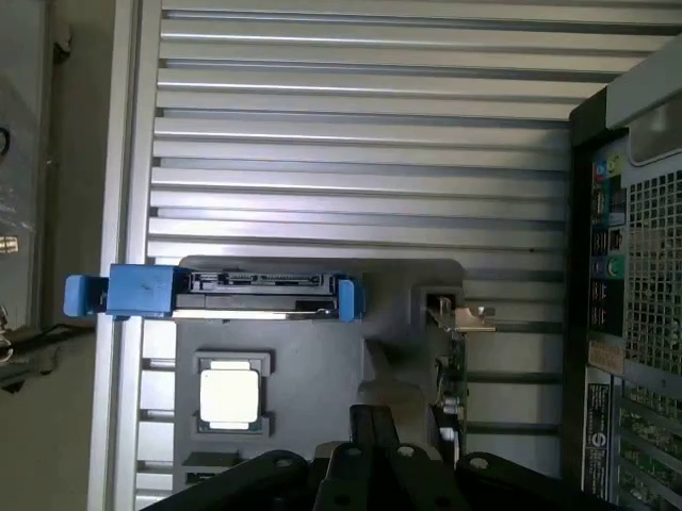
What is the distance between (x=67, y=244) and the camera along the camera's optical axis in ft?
3.879

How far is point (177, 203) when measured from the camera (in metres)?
0.332

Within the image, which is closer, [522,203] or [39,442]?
[522,203]

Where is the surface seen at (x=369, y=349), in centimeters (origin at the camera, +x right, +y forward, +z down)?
(1.9, 27.8, 5.9)

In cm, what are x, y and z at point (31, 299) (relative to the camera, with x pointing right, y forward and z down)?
(-77.0, 103.5, 9.8)

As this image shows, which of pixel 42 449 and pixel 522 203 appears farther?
pixel 42 449

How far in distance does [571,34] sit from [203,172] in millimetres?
313

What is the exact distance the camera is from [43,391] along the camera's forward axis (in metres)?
1.183

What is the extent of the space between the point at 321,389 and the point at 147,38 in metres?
0.312

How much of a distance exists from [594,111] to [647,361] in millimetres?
166

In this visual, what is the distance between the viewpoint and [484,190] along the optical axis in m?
0.329

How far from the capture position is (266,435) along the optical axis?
1.007ft

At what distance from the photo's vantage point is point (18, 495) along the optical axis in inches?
46.12

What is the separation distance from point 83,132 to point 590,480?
1397 millimetres

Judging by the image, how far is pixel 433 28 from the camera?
0.332 meters

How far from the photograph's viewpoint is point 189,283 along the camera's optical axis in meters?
0.173

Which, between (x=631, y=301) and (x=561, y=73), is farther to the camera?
(x=561, y=73)
